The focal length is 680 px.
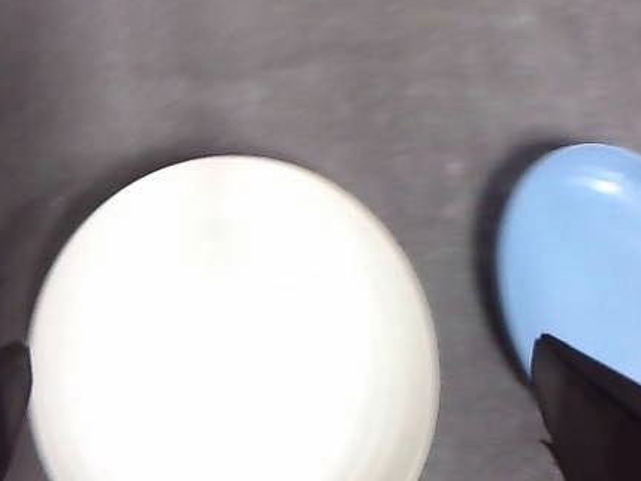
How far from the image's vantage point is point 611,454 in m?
0.100

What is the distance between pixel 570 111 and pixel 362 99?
171mm

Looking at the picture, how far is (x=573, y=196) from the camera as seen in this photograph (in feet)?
1.525

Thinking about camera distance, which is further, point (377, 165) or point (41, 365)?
point (377, 165)

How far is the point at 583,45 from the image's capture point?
51.7 cm

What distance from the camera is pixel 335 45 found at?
42.0 centimetres

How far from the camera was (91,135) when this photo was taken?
343mm

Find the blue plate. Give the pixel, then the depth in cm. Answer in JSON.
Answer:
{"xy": [616, 278], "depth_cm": 46.7}

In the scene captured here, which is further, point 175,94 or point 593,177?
point 593,177

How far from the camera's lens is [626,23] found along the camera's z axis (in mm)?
545

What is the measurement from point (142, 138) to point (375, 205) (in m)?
0.142

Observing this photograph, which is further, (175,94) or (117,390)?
(175,94)

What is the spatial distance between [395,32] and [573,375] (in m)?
0.370

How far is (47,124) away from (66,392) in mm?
132

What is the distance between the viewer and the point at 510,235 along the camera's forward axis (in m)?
0.421

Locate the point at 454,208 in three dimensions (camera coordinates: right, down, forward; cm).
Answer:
(8.4, -2.0, 43.0)

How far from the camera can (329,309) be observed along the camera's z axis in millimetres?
379

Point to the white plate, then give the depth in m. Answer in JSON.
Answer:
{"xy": [235, 351], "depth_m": 0.352}

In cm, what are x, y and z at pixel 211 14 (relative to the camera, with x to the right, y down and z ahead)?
(-6.4, -13.3, 38.7)
